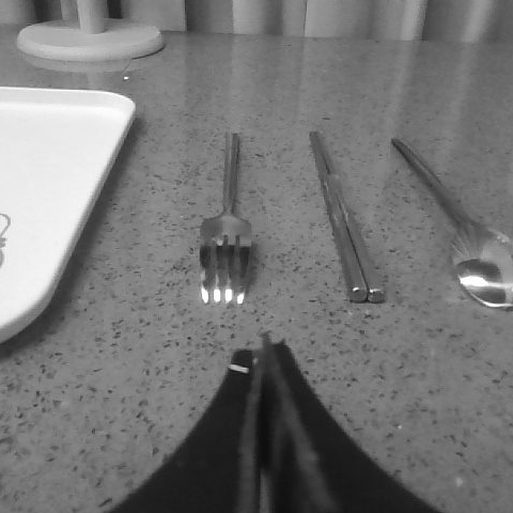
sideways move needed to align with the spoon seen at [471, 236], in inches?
right by 4.2
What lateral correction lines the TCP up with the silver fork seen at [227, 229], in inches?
left by 0.7
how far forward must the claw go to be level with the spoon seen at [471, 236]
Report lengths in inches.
6.1
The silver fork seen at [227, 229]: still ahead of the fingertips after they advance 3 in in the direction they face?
yes
